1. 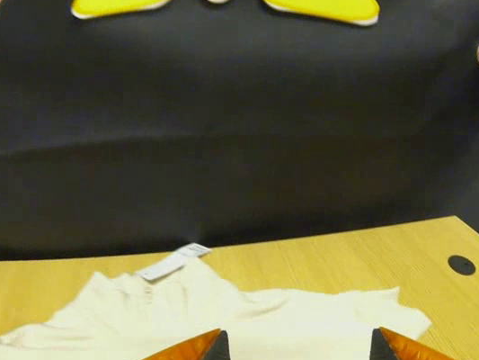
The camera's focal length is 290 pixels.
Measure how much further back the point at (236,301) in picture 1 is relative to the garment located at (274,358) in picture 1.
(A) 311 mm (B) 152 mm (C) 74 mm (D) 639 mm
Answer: C
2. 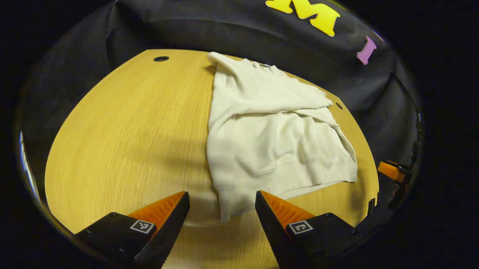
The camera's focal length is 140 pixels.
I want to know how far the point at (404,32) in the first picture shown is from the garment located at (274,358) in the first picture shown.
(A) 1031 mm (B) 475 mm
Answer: B
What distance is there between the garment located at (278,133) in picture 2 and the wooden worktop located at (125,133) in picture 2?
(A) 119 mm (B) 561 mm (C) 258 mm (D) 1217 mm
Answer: C
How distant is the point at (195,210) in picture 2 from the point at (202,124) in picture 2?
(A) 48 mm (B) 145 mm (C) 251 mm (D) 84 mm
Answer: B
